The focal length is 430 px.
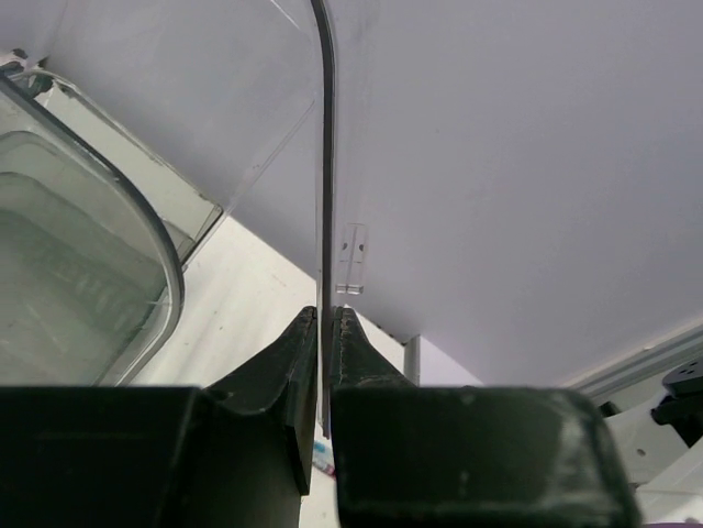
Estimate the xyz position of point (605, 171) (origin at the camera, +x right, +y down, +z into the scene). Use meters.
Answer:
(0.354, -0.131, 0.576)

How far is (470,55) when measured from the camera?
531 millimetres

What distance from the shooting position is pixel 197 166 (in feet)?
2.19

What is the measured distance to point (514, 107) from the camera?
0.55 metres

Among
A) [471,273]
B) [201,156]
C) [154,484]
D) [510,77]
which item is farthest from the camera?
[471,273]

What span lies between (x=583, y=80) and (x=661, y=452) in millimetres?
419

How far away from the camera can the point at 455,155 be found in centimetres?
60.7

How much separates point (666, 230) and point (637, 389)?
11.17 inches

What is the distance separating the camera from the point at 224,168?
2.181 ft

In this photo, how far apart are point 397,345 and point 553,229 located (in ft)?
1.02

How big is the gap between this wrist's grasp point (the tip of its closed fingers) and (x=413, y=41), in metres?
0.49

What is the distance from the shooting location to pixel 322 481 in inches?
2.45

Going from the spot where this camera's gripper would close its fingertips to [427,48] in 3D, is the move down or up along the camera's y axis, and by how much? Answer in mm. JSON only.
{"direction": "up", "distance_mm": 290}

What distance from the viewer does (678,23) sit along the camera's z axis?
47.2 cm

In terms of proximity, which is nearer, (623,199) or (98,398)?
(98,398)

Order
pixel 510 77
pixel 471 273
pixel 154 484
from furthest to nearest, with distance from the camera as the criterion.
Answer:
pixel 471 273 → pixel 510 77 → pixel 154 484

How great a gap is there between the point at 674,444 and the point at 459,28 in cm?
47.8

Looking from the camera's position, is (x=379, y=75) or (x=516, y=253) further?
(x=516, y=253)

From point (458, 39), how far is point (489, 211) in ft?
0.80

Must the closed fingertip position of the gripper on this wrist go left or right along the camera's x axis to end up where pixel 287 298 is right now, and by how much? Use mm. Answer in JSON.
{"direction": "left", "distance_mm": 75}

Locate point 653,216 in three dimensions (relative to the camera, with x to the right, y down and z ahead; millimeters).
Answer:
(436, -73, 600)

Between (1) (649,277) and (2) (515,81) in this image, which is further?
(1) (649,277)

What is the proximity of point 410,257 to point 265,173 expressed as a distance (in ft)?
0.88

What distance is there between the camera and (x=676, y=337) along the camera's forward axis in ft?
2.32

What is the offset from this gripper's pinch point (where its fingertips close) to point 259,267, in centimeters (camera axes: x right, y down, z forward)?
(-11.5, -1.7, 47.5)

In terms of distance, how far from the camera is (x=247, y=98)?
0.60 meters

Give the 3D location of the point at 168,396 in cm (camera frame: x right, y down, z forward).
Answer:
(-1.4, 1.0, 3.4)
